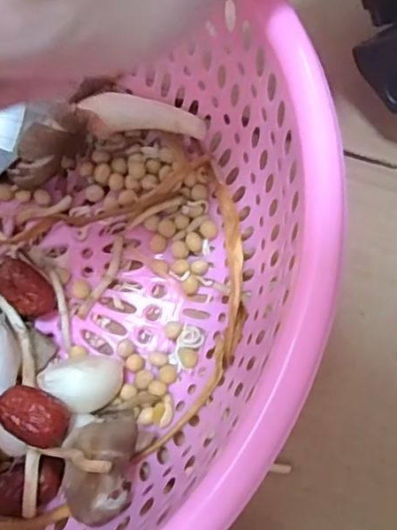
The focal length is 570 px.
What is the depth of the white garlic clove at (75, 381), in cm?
21.5
